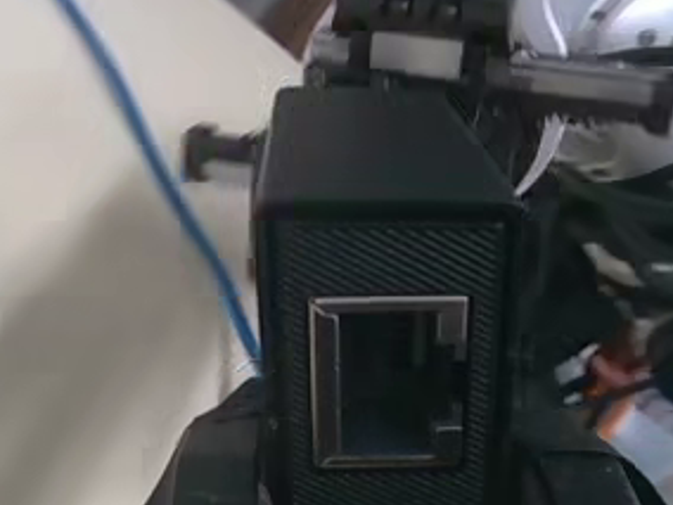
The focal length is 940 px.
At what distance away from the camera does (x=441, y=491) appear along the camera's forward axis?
7.7 cm

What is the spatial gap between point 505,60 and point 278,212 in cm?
13.0

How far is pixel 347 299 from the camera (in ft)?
0.246

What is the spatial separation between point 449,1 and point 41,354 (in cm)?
14.8

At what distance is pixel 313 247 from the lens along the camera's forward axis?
74 mm

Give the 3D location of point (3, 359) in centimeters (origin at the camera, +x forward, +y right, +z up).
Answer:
(24.6, -9.0, -2.9)

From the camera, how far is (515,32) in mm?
199

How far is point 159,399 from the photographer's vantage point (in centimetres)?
28.1

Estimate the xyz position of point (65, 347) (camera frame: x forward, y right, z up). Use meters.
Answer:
(0.267, -0.079, -0.028)

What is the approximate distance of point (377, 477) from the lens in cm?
7.6

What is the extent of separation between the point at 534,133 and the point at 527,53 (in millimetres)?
18

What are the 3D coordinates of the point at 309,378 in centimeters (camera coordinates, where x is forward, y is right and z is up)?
(7.6, -0.2, -1.0)

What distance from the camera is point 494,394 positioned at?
7.6cm

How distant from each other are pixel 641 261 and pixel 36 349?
213mm

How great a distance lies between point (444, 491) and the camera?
0.252 feet

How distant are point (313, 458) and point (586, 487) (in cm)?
2.2

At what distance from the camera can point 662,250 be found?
0.339 meters
